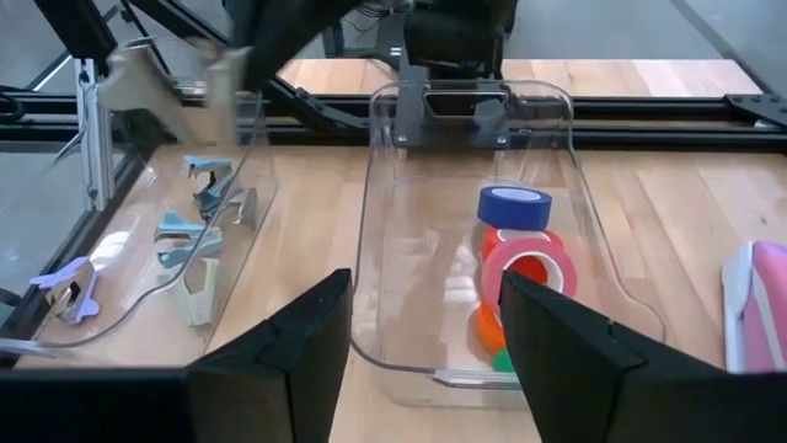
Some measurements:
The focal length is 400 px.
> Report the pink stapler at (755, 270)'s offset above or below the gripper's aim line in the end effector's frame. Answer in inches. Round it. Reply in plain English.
In the tool frame, the vertical correction needed to align with the pink stapler at (755, 270) is 3 inches down.
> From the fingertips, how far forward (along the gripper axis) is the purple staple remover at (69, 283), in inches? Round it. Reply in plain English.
Along where the gripper points, the separation between its tips and the purple staple remover at (69, 283) is 7 inches.
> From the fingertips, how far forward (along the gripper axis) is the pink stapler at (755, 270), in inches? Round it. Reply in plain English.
Along where the gripper points, the separation between its tips and the pink stapler at (755, 270) is 7 inches.
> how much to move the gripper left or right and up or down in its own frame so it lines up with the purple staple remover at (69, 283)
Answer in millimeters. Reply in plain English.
The sideways and vertical offset from the gripper's axis to the purple staple remover at (69, 283) is 273 millimeters to the left and 106 millimeters down.
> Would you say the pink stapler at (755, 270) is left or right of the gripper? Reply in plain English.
With respect to the fingers, the pink stapler at (755, 270) is located on the right.
